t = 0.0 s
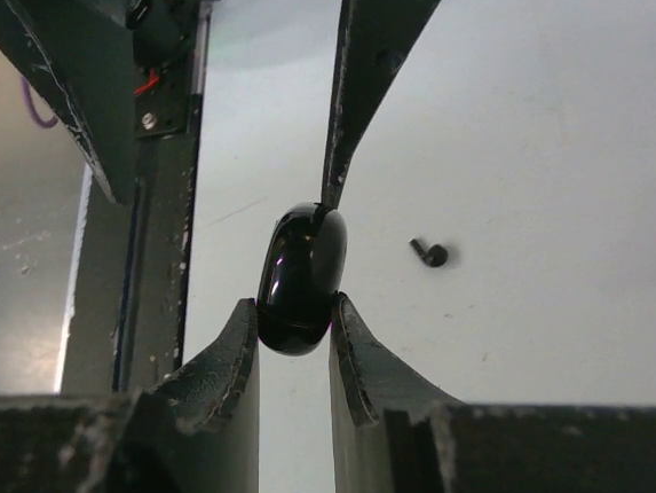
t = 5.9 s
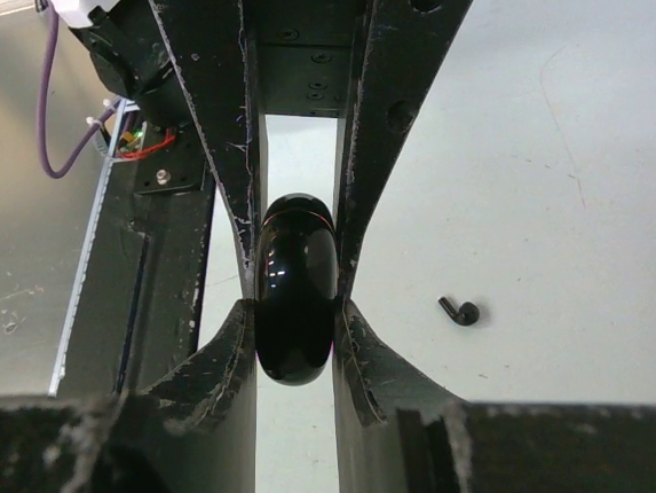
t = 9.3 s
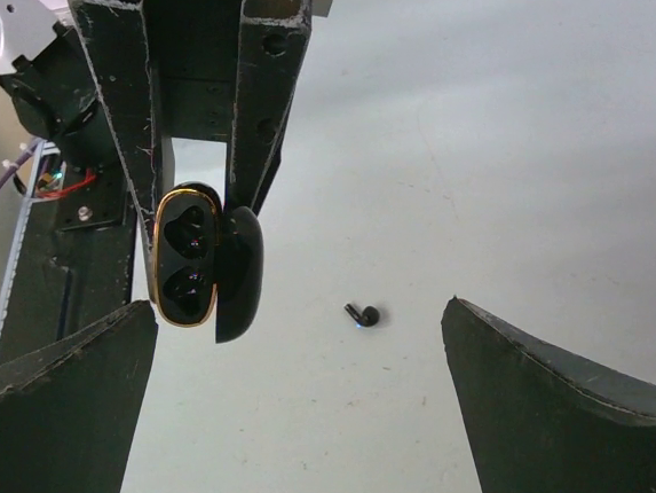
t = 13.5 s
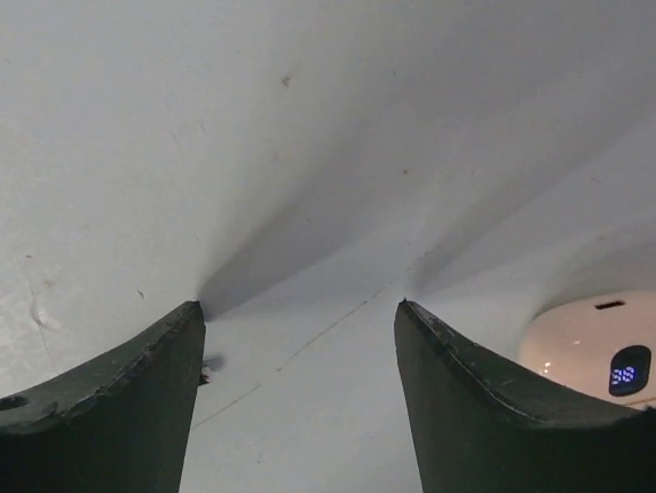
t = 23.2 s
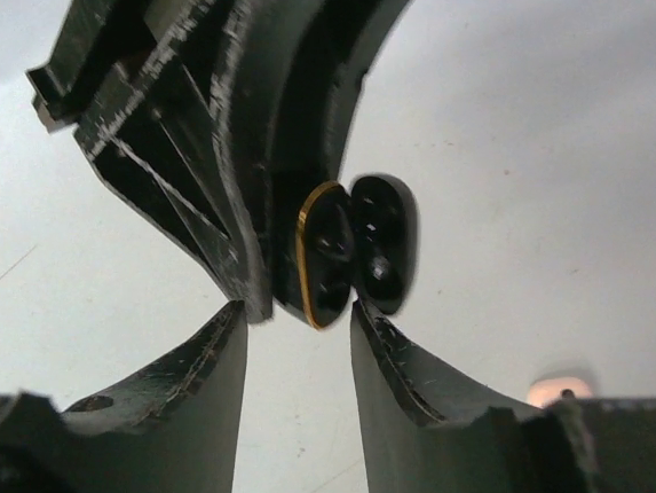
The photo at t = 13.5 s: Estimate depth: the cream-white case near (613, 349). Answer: 0.148m
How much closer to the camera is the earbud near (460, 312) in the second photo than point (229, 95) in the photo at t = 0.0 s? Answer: 0.112m
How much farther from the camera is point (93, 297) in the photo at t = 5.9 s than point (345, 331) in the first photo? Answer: 0.323m
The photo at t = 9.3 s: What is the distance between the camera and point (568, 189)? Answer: 0.468m
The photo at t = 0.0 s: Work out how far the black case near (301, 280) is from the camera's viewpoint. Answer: 0.133m
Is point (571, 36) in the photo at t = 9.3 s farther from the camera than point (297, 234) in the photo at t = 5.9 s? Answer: yes
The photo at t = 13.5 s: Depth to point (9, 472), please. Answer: 0.050m
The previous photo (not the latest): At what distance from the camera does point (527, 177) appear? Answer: 0.143m
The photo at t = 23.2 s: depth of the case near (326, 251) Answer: 0.147m
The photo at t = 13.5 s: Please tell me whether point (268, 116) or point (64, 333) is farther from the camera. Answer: point (64, 333)
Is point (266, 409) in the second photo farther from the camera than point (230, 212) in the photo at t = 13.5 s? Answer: yes
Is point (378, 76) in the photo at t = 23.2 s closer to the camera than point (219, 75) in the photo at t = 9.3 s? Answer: no
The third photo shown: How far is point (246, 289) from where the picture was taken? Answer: 0.169m
